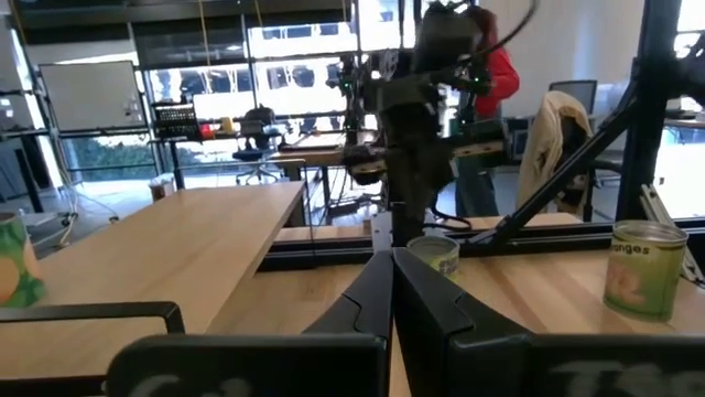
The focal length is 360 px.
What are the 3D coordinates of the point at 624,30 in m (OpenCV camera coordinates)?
(2.577, -1.651, 3.392)

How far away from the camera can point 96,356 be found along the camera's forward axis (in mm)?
180

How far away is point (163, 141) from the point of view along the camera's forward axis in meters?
3.580

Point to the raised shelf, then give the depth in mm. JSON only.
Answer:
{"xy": [165, 237], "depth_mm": 344}

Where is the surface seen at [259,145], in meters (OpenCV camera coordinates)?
(-0.958, -0.569, 3.546)

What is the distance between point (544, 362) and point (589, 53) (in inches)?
171.33

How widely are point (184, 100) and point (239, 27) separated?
3.133 ft

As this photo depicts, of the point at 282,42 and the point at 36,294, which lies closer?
the point at 36,294

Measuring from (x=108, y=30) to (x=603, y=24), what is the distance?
4956 mm

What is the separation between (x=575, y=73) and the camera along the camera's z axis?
137.25 inches

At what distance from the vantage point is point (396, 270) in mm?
89

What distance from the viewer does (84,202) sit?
3613 mm

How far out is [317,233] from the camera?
69.2cm

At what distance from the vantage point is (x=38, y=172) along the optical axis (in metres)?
3.500

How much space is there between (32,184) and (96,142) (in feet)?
2.203

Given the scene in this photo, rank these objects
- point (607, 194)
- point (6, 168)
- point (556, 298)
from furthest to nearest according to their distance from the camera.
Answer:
point (6, 168) > point (607, 194) > point (556, 298)

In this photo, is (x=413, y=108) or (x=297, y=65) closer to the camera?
(x=413, y=108)

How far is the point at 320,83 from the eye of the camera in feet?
12.135
